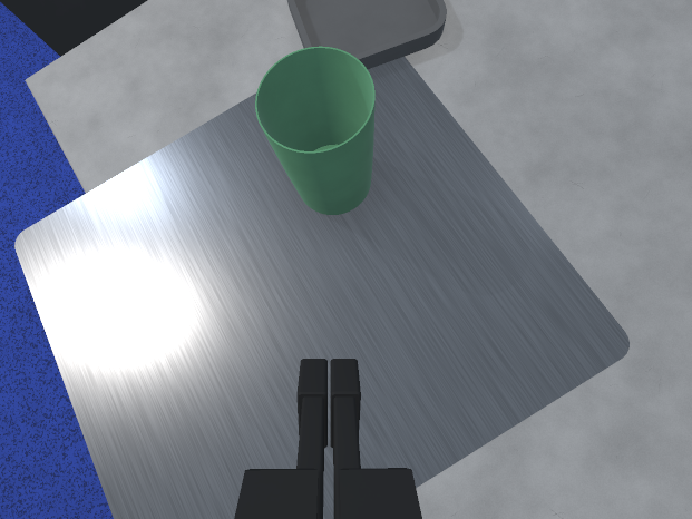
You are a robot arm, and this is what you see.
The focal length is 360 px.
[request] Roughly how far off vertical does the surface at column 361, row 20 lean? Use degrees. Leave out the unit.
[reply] 90
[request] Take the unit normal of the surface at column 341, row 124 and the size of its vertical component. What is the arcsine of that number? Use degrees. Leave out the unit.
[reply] 2
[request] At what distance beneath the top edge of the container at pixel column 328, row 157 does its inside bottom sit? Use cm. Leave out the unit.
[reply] 10.1
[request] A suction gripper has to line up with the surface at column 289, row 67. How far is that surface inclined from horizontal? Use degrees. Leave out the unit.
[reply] 90
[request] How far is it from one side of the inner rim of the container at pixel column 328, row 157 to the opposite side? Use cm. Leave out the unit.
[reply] 6.6
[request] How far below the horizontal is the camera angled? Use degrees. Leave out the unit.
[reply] 77
